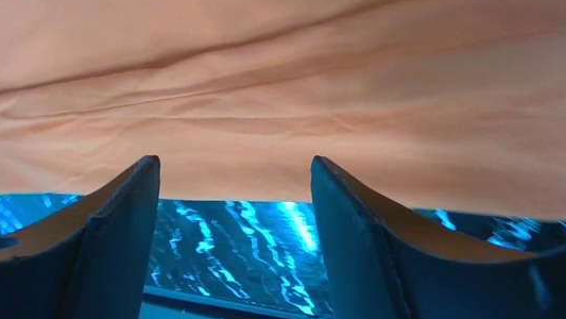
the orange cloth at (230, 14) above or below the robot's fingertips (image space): Above.
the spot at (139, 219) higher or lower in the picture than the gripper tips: Lower.
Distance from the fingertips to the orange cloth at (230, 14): 7cm.
